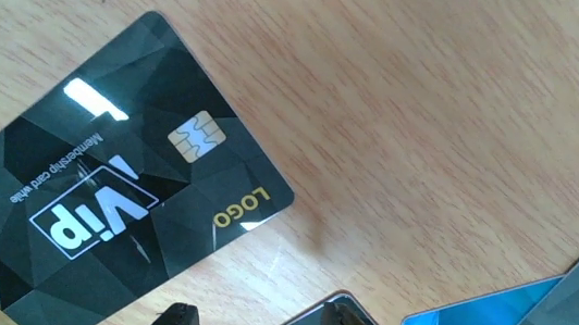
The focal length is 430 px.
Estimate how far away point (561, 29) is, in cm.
8.9
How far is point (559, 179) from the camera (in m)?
0.103
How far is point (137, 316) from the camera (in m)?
0.118
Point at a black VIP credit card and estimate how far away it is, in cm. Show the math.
Position in the image: (133, 172)
Edges: (27, 111), (156, 285)
Apparent span = √((156 - 27)² + (285 - 111)²) = 217 px
Physical span ≈ 5.3 cm
Depth = focal length × physical span / apparent span = 430 × 5.3 / 217 = 10.5 cm
